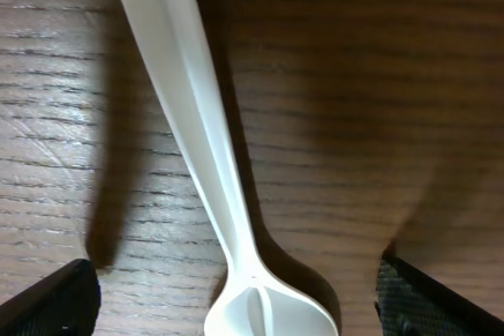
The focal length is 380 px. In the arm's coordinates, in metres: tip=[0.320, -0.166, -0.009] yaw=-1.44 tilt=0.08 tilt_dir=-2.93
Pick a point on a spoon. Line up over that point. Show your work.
Spoon: at (269, 325)
Spot straight below the gripper: (229, 285)
Offset right in the picture ≈ 0.011 m
Offset up in the picture ≈ -0.015 m
Picture right, in the arm's axes = (cos(yaw), sin(yaw)) = (cos(-1.44), sin(-1.44)) = (0.130, -0.991)
Picture up, in the arm's axes = (-sin(yaw), cos(yaw)) = (0.991, 0.130)
Move = offset right × picture right + offset up × picture up = 0.011 × (0.130, -0.991) + (-0.015) × (0.991, 0.130) = (-0.013, -0.013) m
Target = tip + move = (0.320, -0.166) + (-0.013, -0.013) = (0.307, -0.179) m
Distance to move = √((-0.013)² + (-0.013)²) = 0.018 m
Lined up before the move (within 0.02 m)? 0.018 < 0.02, so yes
